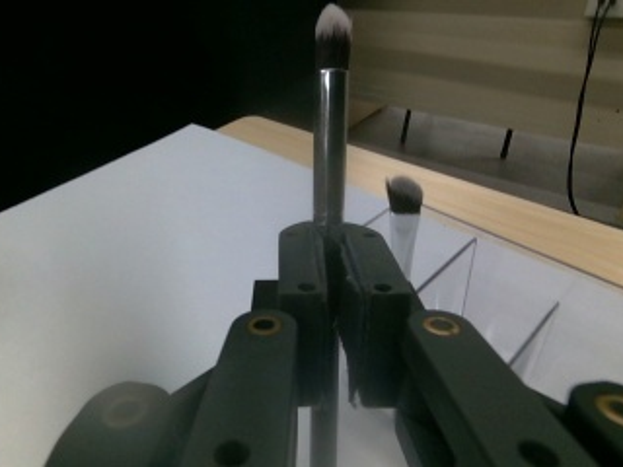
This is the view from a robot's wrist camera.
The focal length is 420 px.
**distance from the spot at pixel x=370, y=80 to the holder near x=509, y=283? In mm, please. Roughly is fine. Number only.**
1604

**dist the spot at pixel x=166, y=325 to the spot at pixel x=433, y=144? In mm, please. Roughly is fine. Number only.**
1782

**need distance the spot at pixel x=24, y=285 to the spot at pixel x=590, y=172
In mm, please. Roughly is fine. Number only.**
1762

**Which is at less depth: the holder near x=509, y=283 or the spot at pixel x=370, y=80?**
holder near x=509, y=283

**Quick one: depth of the spot at pixel x=166, y=378? In mm, please. Roughly is fine. Number only.**
266

